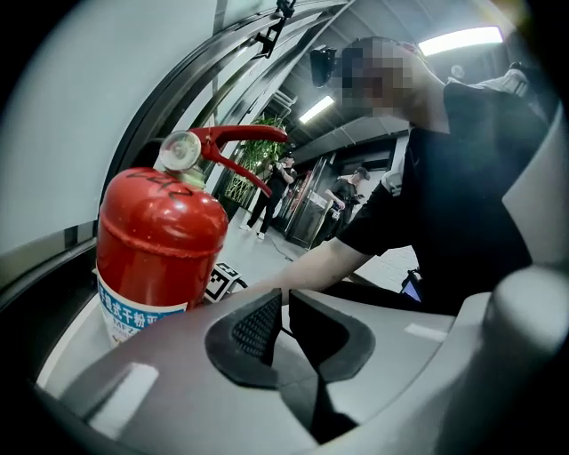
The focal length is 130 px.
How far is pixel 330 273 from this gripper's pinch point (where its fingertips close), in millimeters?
177

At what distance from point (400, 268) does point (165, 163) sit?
2.503 m

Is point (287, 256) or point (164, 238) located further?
point (287, 256)

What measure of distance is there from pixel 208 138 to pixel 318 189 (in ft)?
12.487

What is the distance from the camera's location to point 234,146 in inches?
69.60

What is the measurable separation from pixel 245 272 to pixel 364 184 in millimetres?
3224

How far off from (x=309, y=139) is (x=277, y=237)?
3327mm

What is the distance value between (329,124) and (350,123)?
0.814 meters

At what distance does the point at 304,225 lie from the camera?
3567 millimetres

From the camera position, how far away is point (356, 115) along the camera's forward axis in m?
2.334

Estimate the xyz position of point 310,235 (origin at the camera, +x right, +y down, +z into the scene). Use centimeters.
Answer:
(74.5, 27.6, 361.5)

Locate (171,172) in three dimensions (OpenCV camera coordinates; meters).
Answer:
(-0.092, -0.044, 0.087)

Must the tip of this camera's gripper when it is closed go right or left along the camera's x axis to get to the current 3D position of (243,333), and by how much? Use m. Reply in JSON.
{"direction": "left", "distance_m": 0.030}

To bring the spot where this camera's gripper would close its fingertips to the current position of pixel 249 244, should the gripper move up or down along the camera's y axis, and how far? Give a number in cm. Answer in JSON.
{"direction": "down", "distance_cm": 17.2}

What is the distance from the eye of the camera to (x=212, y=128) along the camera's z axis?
10.3cm

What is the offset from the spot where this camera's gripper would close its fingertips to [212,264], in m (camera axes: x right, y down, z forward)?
(-0.078, -0.016, 0.010)

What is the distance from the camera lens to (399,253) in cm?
168.7

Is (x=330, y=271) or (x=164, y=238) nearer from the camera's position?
(x=164, y=238)

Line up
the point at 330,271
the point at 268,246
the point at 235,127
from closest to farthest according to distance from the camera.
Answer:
the point at 235,127 → the point at 330,271 → the point at 268,246

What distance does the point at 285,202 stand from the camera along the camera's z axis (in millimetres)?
4695

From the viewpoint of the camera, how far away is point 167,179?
0.263 ft

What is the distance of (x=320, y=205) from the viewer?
359.5 centimetres

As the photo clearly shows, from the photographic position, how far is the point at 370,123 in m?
2.070

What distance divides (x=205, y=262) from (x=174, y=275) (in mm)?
28

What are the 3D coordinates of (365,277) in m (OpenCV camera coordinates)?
(1.426, 0.900, 2.031)

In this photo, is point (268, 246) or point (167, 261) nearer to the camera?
point (167, 261)

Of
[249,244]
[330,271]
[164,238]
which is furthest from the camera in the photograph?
[249,244]
